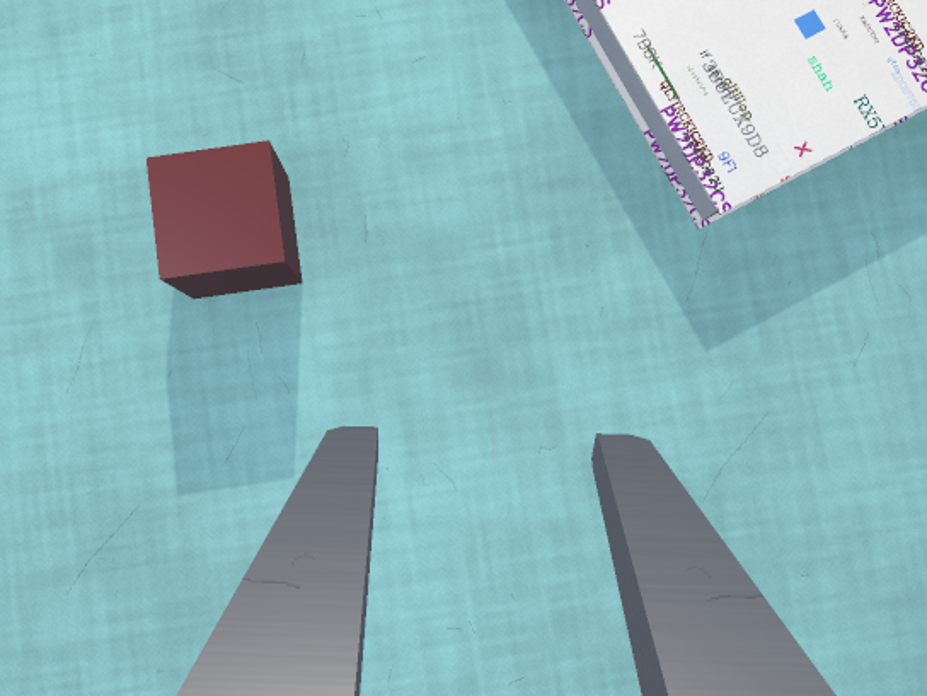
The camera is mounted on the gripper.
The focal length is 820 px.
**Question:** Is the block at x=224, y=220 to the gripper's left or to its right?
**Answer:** left

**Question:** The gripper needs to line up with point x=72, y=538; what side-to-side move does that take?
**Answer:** 0.102 m left

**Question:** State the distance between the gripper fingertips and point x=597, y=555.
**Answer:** about 0.119 m

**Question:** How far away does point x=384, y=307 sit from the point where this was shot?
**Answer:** about 0.226 m

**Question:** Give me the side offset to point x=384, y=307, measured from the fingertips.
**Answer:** 0.020 m left

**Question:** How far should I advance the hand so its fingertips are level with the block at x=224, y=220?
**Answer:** about 0.092 m

